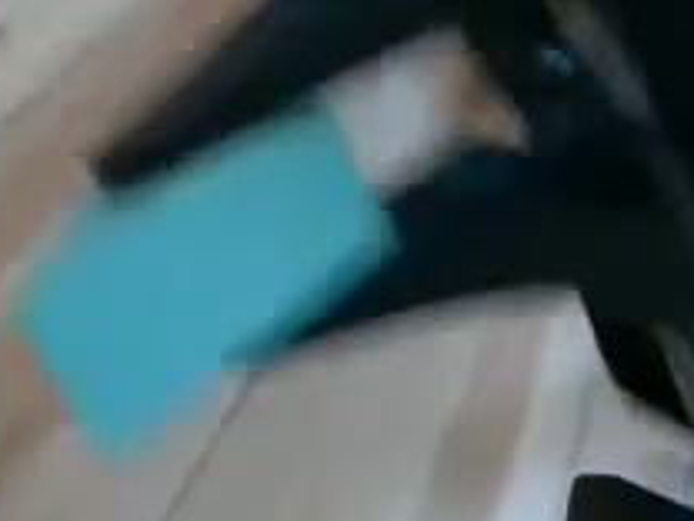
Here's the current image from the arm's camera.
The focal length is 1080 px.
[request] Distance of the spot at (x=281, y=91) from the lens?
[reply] approx. 165mm
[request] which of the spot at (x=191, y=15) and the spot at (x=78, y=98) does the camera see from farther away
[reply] the spot at (x=191, y=15)
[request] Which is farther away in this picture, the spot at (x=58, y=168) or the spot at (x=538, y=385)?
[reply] the spot at (x=538, y=385)
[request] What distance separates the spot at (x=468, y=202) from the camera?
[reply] approx. 198mm
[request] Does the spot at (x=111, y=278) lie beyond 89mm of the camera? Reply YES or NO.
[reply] YES
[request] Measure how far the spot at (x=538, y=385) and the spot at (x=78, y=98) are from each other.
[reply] approx. 288mm
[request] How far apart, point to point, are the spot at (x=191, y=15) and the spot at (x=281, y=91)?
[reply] approx. 309mm
